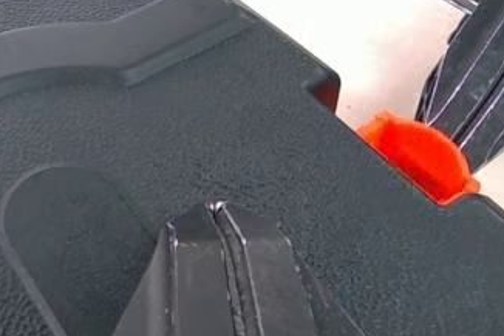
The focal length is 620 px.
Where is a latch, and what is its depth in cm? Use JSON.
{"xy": [418, 155], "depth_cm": 13.5}
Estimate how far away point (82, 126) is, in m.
0.126
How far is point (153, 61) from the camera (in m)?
0.138
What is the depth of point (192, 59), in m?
0.141
